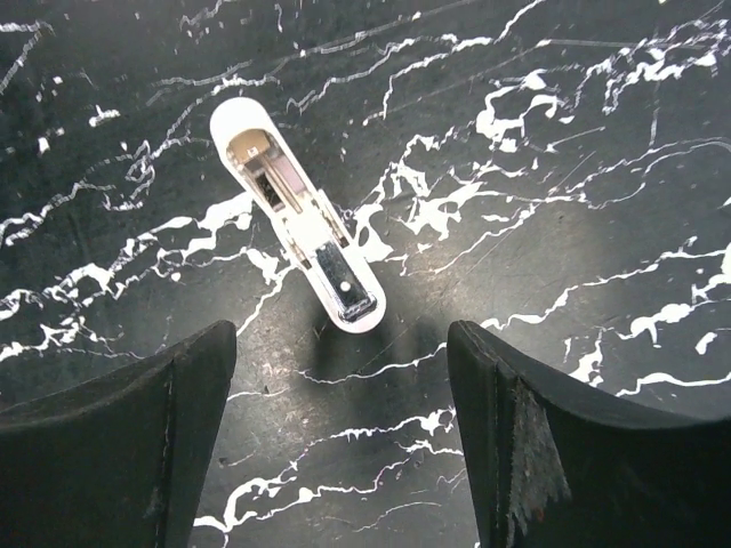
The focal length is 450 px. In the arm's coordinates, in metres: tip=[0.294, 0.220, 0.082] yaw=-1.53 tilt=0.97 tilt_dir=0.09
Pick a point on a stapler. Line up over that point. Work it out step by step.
Stapler: at (255, 153)
Spot straight below the gripper: (354, 325)
Error right in the image ≈ -0.031 m
Error up in the image ≈ 0.061 m
Image right, in the arm's axes = (cos(yaw), sin(yaw)) = (cos(-1.53), sin(-1.53)) = (0.041, -0.999)
Image up, in the arm's axes = (-sin(yaw), cos(yaw)) = (0.999, 0.041)
Move = error right × image right + error up × image up = -0.031 × (0.041, -0.999) + 0.061 × (0.999, 0.041) = (0.060, 0.033) m
New position = tip + move = (0.294, 0.220) + (0.060, 0.033) = (0.354, 0.253) m
Length of the move = √(0.060² + 0.033²) = 0.068 m
Lined up before the move (within 0.02 m)? 0.068 ≥ 0.02, so no
